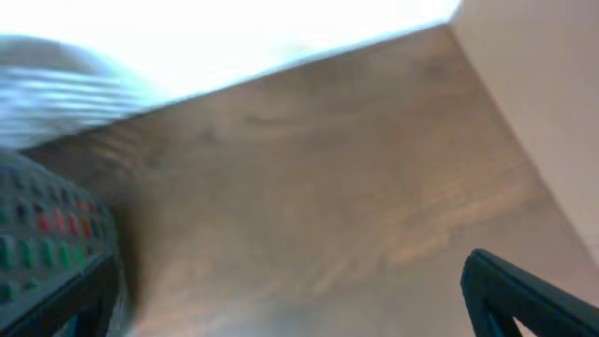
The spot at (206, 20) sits 0.37 m from the camera.
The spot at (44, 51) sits 0.34 m from the camera.
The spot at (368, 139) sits 0.47 m from the camera.
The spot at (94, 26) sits 0.33 m from the camera.
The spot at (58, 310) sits 0.07 m from the camera.
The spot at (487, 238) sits 0.43 m from the camera.
